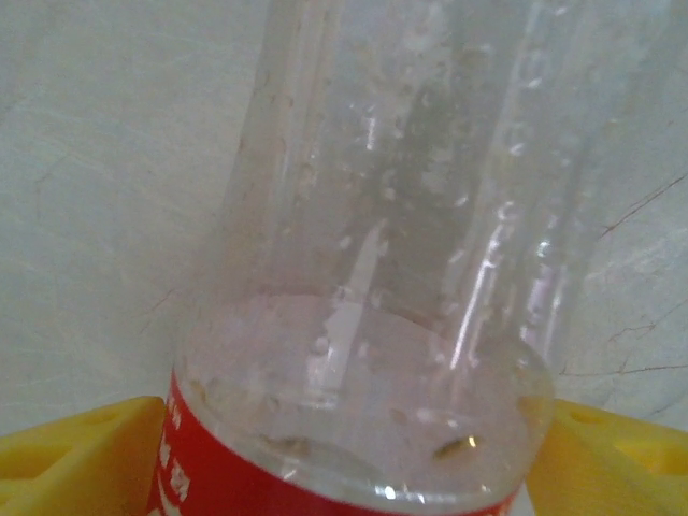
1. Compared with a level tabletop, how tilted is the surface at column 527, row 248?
0 deg
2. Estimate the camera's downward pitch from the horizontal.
72 deg
